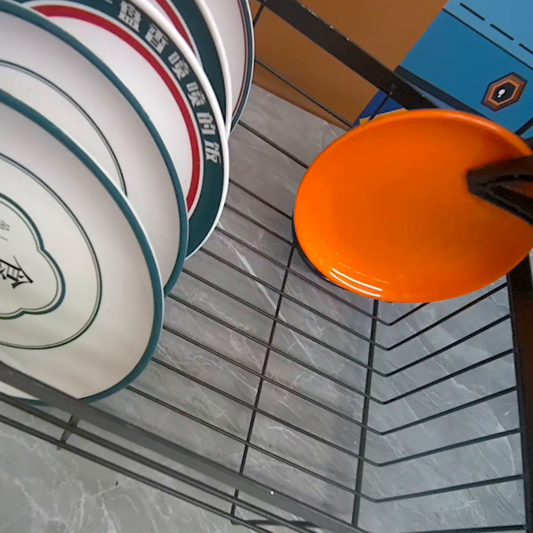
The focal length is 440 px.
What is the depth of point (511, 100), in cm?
54.1
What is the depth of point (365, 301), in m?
0.45
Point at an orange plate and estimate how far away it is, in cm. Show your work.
Pixel: (397, 234)
Edge pixels: (405, 113), (423, 301)
Span in the image = sqrt((423 - 405)^2 + (301 - 113)^2) = 189 px
True span ≈ 13.5 cm
Depth = focal length * true span / span in the image = 440 * 13.5 / 189 = 31.4 cm
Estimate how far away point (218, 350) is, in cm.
35.7
